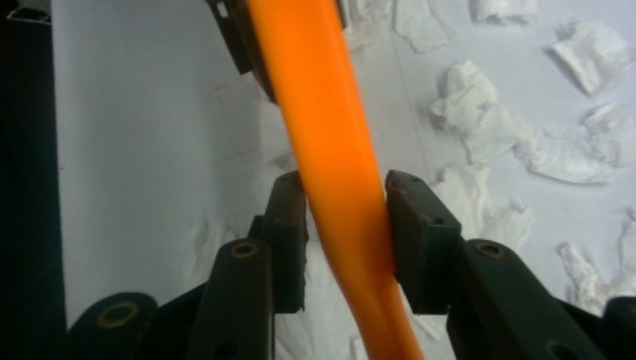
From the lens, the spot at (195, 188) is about 17.3 centimetres away.
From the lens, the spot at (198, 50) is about 19.0 centimetres away.
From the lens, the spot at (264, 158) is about 18.0 centimetres away.
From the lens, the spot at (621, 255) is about 20.2 centimetres away.
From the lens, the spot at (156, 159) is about 17.3 centimetres away.
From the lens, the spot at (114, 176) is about 16.8 centimetres away.
